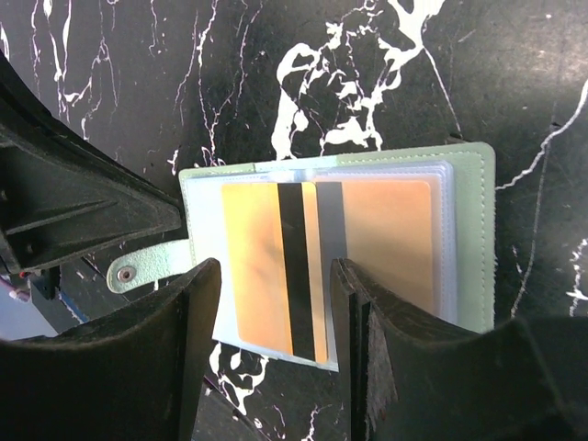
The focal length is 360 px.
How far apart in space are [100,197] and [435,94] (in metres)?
0.159

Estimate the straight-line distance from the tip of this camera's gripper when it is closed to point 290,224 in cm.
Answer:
2.2

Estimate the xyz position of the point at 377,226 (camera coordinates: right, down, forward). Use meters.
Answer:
(0.032, 0.001, 0.138)

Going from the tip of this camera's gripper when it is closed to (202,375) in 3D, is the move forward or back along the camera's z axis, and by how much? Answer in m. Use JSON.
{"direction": "back", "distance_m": 0.034}

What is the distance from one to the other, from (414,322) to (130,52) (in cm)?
22.1

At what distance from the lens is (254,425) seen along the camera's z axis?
0.750 ft

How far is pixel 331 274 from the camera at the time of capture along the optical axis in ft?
0.480

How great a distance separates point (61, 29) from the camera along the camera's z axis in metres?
0.250

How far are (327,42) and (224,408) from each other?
23.5 centimetres

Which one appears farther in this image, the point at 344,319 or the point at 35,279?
the point at 35,279

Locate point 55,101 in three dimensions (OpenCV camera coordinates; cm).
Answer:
(-18.5, -9.5, 27.6)

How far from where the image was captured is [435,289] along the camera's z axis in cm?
13.2

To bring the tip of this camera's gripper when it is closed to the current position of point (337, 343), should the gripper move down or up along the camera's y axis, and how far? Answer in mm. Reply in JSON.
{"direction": "down", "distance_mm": 27}

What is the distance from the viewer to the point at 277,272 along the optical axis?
17.2 centimetres

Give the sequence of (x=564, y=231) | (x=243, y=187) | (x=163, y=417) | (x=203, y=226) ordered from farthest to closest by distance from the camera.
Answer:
(x=203, y=226) → (x=243, y=187) → (x=564, y=231) → (x=163, y=417)

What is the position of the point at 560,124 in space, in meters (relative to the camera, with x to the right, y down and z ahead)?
(0.081, -0.030, 0.108)

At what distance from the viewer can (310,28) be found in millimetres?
146

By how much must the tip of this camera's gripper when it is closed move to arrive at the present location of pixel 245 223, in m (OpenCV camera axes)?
(-0.016, -0.017, 0.027)

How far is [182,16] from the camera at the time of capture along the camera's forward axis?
0.183 m

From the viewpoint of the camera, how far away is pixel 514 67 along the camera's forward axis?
0.112 metres

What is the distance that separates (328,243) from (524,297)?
0.074 m

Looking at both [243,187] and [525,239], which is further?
[243,187]

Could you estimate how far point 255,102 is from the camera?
0.170 metres

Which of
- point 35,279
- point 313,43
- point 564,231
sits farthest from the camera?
point 35,279

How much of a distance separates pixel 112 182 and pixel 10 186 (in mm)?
42

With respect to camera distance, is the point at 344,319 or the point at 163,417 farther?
the point at 344,319

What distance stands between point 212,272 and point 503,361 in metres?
0.104
